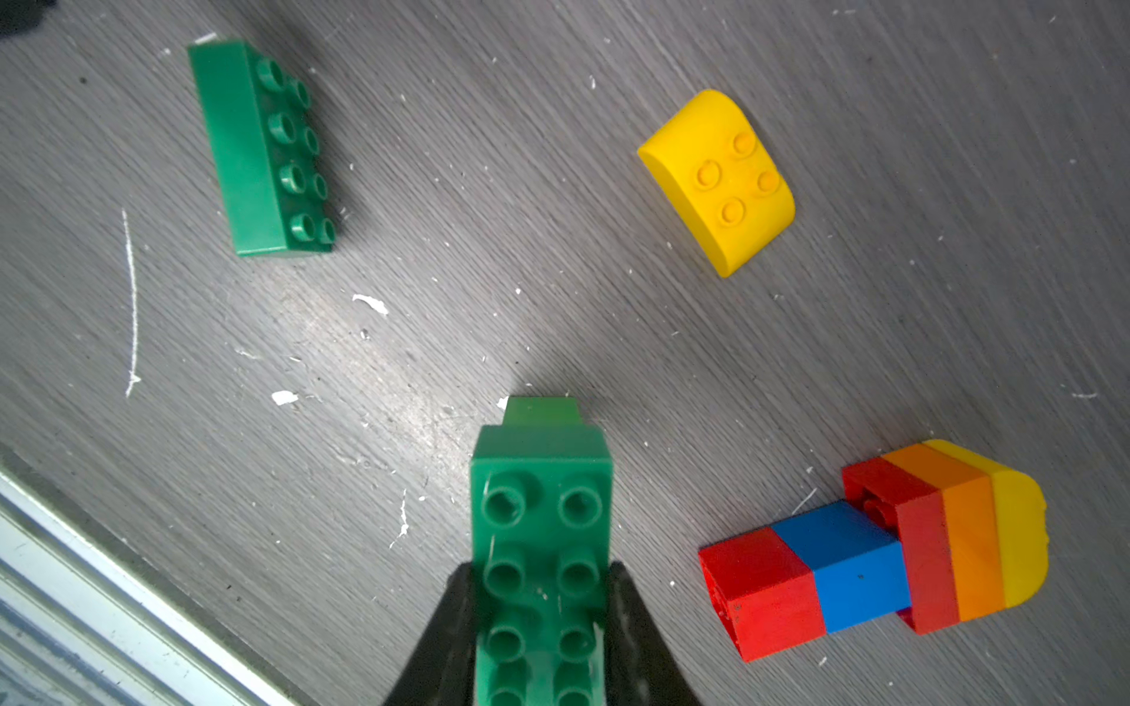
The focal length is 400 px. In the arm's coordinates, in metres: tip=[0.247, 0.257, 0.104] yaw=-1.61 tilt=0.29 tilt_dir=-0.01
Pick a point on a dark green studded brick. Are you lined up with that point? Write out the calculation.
Dark green studded brick: at (253, 101)
Where the gripper would land: (548, 581)
Error right in the picture ≈ -0.100 m
Error up in the picture ≈ 0.120 m
Picture right, in the arm's axes = (cos(yaw), sin(yaw)) = (cos(-1.61), sin(-1.61)) = (-0.039, -0.999)
Picture up, in the arm's axes = (-sin(yaw), cos(yaw)) = (0.999, -0.039)
Move = error right × picture right + error up × picture up = -0.100 × (-0.039, -0.999) + 0.120 × (0.999, -0.039) = (0.124, 0.095) m
Target = tip + move = (0.247, 0.257) + (0.124, 0.095) = (0.371, 0.352) m
Distance to move = √(0.124² + 0.095²) = 0.156 m
Lined up (within 0.02 m)? 0.156 ≥ 0.02, so no
